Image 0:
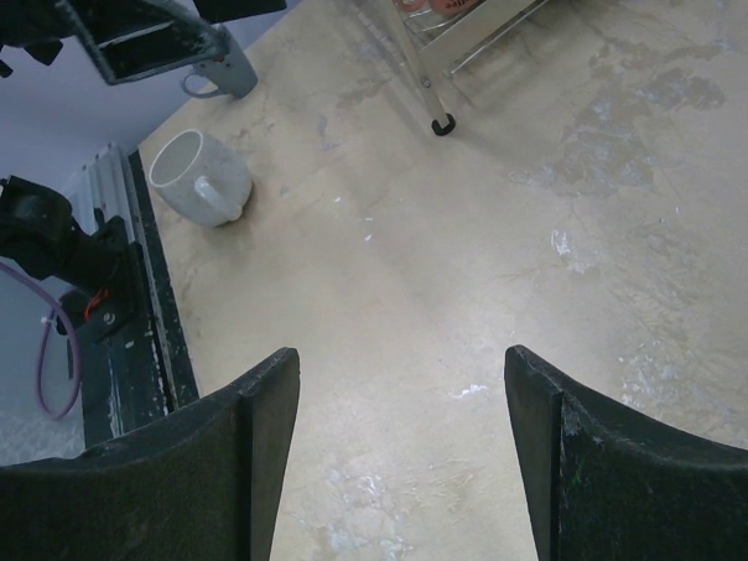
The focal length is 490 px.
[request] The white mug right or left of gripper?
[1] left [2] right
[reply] 1
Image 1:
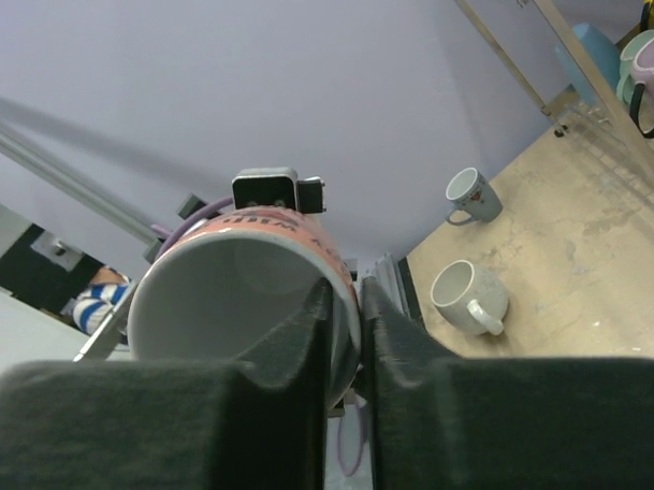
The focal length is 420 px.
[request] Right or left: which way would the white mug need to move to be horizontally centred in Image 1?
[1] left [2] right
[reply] 1
